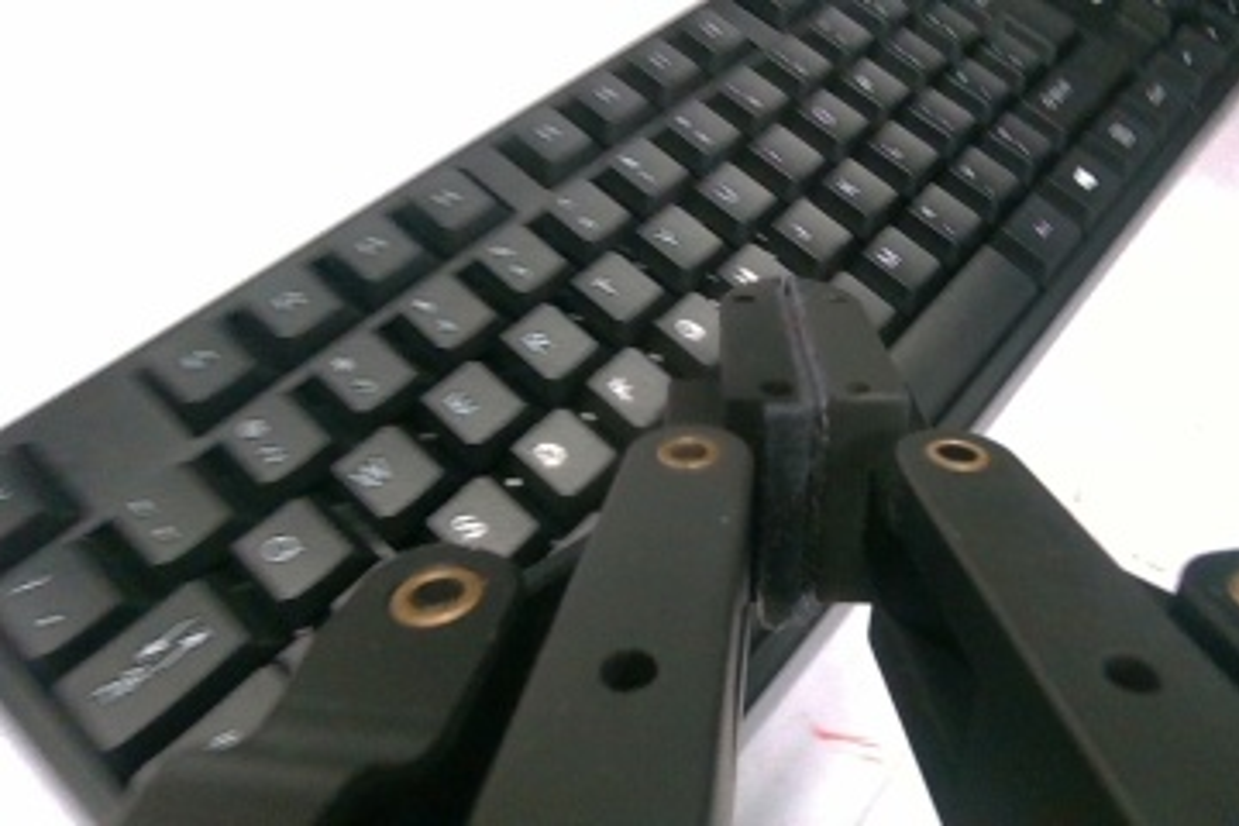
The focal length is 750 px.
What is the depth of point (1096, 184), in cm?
19.0
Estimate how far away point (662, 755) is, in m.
0.047
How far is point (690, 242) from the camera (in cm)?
16.1
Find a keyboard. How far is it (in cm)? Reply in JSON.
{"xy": [913, 153], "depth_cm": 18.4}
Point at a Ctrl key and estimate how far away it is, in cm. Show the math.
Pixel: (139, 693)
Edge pixels: (128, 632), (195, 719)
Apparent size = sqrt((195 - 128)^2 + (719 - 632)^2) = 110 px
True size ≈ 1.7 cm
Distance from the camera = focal length * true size / apparent size = 750 * 1.7 / 110 = 11.6 cm
